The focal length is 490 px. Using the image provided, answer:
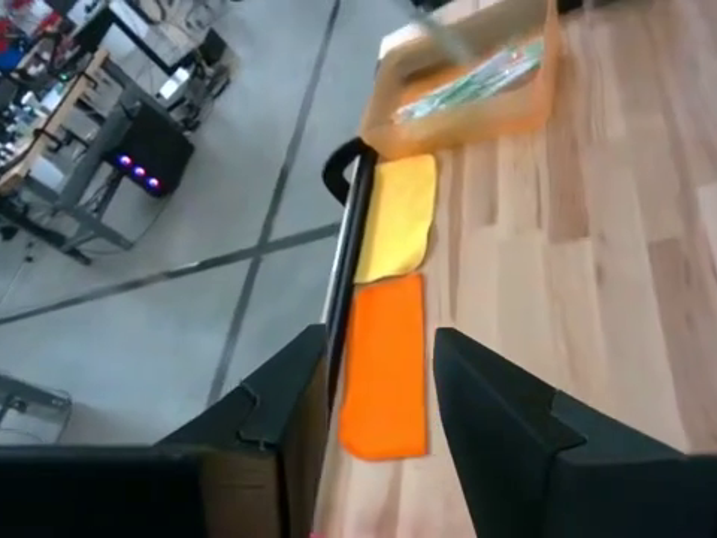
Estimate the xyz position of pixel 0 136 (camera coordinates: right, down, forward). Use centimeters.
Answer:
(-246.0, -90.9, 321.6)

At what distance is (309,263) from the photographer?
83.41 inches

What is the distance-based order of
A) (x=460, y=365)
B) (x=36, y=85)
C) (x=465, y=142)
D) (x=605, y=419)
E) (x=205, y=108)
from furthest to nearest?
(x=205, y=108) → (x=36, y=85) → (x=465, y=142) → (x=460, y=365) → (x=605, y=419)

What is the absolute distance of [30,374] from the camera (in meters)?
3.207

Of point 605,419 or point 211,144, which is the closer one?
point 605,419

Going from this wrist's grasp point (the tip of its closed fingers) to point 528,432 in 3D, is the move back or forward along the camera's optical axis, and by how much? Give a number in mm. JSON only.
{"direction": "back", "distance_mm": 44}

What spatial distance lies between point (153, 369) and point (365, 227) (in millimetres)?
2091

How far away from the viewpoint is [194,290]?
257.4 cm

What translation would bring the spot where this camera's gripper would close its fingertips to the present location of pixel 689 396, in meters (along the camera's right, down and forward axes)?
(0.237, 0.074, 0.251)

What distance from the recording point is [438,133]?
65.0 cm

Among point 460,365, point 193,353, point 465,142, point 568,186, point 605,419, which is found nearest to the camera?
point 605,419

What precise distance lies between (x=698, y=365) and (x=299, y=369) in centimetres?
39.5

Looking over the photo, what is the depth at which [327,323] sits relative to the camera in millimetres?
591

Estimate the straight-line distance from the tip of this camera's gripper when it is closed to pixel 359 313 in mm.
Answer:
483

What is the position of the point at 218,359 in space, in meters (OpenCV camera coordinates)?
(-0.623, 0.403, 2.130)

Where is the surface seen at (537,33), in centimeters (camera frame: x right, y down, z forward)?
(24.4, -32.2, 66.9)

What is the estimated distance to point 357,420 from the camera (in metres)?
0.510

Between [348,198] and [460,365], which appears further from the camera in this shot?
[348,198]

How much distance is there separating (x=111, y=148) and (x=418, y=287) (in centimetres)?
334.4

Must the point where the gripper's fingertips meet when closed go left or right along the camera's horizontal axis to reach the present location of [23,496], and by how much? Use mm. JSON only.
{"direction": "left", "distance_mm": 30}

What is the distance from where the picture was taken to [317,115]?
9.342 feet

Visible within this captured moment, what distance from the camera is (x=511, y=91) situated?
621 millimetres

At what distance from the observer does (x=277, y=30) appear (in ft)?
13.449

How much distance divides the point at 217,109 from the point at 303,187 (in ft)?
6.171

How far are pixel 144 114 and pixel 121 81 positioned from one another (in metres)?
0.367

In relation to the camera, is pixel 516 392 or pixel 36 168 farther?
pixel 36 168

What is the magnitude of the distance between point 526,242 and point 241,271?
2.038 meters
